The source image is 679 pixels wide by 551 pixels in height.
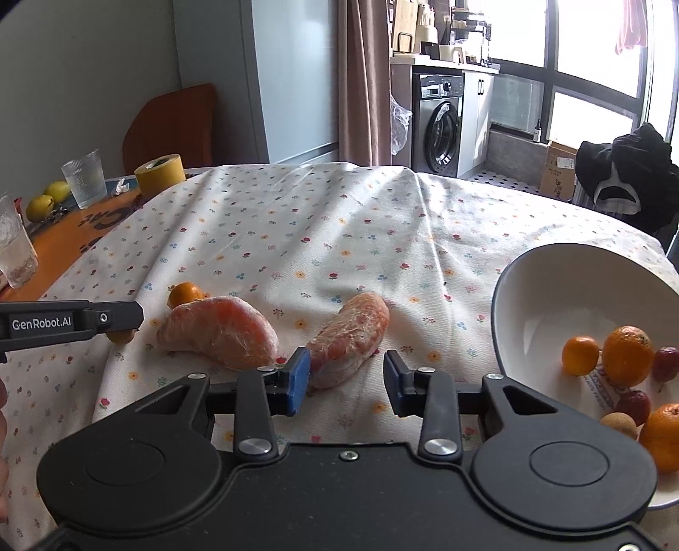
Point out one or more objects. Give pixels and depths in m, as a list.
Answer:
- tablecloth (297, 237): 0.281 m

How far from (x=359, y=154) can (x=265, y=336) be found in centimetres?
109.1

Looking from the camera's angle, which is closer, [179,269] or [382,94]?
[179,269]

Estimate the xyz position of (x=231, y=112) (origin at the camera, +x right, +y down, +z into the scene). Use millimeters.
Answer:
(-378, -541, 873)

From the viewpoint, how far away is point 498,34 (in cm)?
178.2

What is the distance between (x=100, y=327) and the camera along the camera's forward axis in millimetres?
130

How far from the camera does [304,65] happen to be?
0.841m

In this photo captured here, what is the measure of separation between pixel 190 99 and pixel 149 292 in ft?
3.194

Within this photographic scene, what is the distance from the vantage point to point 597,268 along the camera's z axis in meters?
0.197

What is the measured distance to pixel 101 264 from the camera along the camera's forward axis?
0.275 metres

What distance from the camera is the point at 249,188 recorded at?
15.76 inches

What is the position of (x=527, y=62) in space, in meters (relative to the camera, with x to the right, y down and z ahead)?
(1.440, -1.754, 1.788)

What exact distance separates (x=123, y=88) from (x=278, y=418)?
4.334 feet

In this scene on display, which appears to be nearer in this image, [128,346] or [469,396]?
[469,396]

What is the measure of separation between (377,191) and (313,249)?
14.3 centimetres

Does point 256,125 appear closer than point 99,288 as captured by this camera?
No

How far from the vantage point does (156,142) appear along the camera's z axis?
0.892 metres

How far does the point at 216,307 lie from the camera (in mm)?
192
